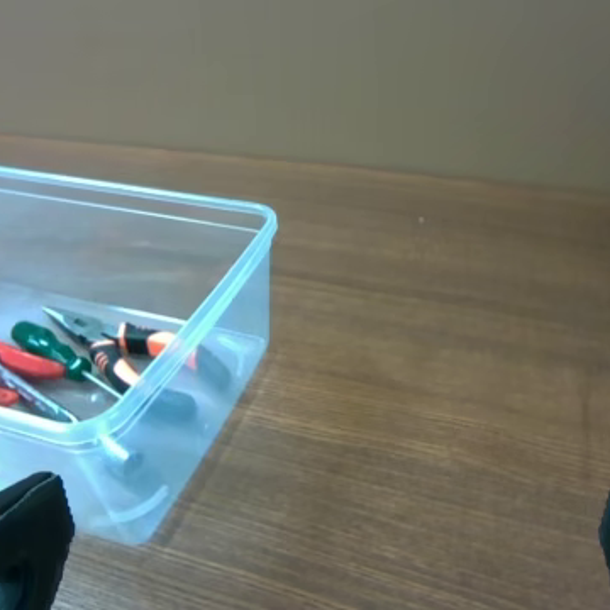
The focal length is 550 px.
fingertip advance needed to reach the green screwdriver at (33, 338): 0.24 metres
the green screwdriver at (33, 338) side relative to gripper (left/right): left
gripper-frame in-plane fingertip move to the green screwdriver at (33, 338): left 0.20 metres and down 0.10 metres
